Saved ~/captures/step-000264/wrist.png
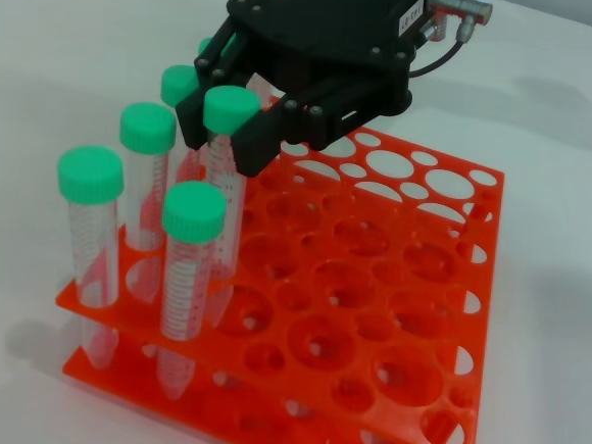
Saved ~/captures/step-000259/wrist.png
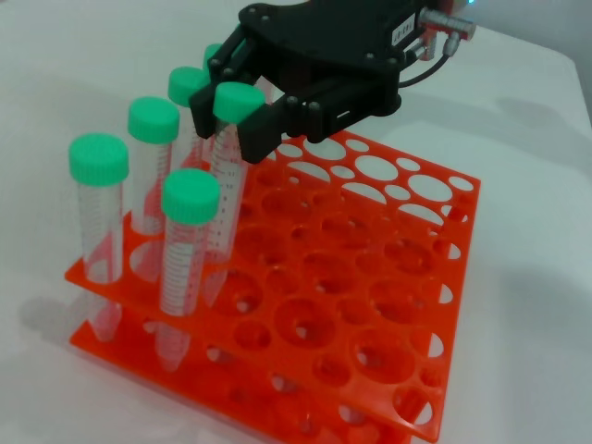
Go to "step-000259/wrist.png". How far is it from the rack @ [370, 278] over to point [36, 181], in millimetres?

218

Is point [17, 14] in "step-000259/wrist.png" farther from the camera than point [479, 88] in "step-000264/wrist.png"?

no

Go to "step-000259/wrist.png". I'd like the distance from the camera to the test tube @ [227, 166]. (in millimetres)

242

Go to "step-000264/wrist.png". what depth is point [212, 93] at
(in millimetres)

221

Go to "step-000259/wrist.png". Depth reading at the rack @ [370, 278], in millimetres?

277

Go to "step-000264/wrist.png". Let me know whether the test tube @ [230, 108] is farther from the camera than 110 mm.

yes

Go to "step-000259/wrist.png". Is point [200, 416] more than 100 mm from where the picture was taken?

yes

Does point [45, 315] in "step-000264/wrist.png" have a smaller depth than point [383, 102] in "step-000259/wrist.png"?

no

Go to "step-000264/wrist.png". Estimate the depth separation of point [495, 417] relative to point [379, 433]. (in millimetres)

81

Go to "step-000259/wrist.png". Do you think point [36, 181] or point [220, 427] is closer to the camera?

point [220, 427]

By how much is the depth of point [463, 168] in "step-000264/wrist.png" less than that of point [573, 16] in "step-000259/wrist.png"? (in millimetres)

400

